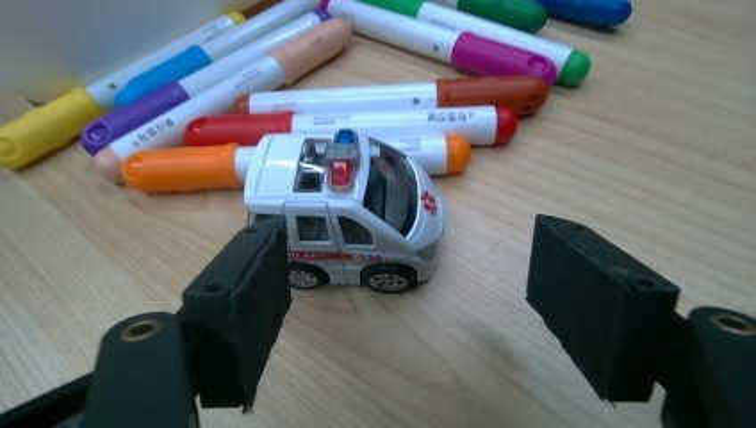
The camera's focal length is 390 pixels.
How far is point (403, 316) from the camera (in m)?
0.123
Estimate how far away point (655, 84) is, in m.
0.179
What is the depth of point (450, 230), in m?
0.140
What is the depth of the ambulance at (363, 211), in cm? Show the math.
Real size ≈ 5.8 cm
Edge pixels: (250, 211), (443, 211)
Size in the image = 443 - 250 = 193 px
Depth = focal length * real size / size in the image = 390 * 5.8 / 193 = 11.7 cm
